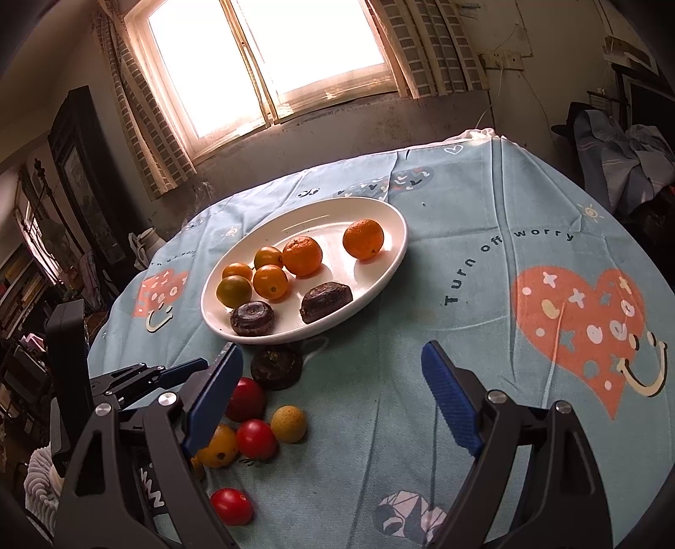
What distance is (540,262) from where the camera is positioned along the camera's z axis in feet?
0.594

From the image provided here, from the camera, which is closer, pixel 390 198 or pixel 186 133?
pixel 390 198

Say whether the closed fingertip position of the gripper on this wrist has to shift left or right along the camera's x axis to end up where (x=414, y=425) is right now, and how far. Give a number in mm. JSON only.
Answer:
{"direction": "right", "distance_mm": 50}

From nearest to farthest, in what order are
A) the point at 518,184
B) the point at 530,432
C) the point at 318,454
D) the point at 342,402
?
the point at 530,432 < the point at 318,454 < the point at 342,402 < the point at 518,184

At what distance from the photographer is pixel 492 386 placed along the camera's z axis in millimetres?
136

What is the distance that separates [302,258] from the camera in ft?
0.911

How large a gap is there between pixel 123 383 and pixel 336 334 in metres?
0.203

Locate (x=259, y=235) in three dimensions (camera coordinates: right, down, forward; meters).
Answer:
(-0.115, -0.064, 0.385)

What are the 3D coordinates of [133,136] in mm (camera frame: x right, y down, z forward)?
(-921, -644, 792)

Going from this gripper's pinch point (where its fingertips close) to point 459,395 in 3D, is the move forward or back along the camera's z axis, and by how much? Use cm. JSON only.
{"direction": "back", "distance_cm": 5.9}

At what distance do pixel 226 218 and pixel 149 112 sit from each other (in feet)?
2.986

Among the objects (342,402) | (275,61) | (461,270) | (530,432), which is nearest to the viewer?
(530,432)

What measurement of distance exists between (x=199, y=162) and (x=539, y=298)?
1383 millimetres

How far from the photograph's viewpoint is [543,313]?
0.149 m

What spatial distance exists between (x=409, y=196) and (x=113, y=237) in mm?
1745

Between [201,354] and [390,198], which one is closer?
[201,354]

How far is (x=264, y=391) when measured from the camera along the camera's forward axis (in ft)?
0.657

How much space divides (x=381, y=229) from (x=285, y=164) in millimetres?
960

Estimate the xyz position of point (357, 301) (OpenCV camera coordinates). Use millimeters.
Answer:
(18, 19, 197)

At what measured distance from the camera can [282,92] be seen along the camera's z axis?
87.0 cm

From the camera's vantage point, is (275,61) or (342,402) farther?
(275,61)

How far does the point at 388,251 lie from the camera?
0.887 feet

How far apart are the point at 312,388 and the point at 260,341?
0.182ft

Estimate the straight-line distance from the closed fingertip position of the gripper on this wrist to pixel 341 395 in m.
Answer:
0.071

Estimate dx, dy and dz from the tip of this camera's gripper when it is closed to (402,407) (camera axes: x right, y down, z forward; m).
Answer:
(0.044, 0.051, 0.025)

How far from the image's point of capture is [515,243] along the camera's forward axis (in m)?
0.210

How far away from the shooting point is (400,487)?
113mm
